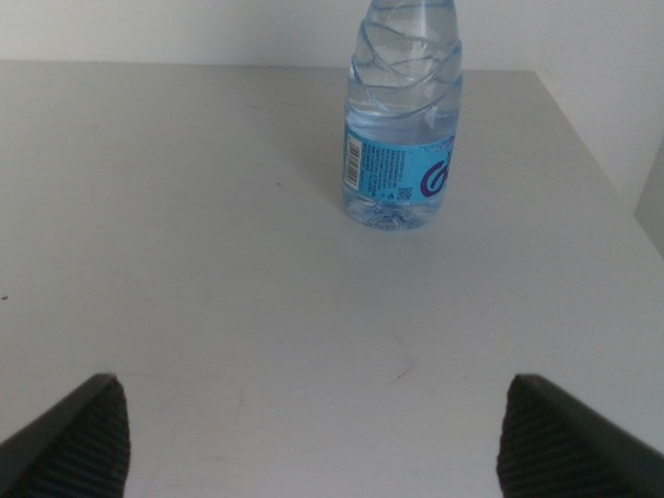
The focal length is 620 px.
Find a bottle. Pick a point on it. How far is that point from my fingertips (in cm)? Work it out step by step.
Where the fingertips would meet: at (319, 415), depth ≈ 11.9 cm
Bottle: at (406, 80), depth ≈ 33.2 cm
Ahead = object depth - fingertip depth = 33.2 - 11.9 = 21.3 cm
Right of the fingertips ≈ 5.8 cm
Down from the fingertips ≈ -12.0 cm
Straight-line distance = √(ahead² + right² + down²) = √(21.3² + 5.8² + (-12.0)²) = 25.1 cm
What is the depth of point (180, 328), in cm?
32.8
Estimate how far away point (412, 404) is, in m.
0.288
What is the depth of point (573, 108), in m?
0.615
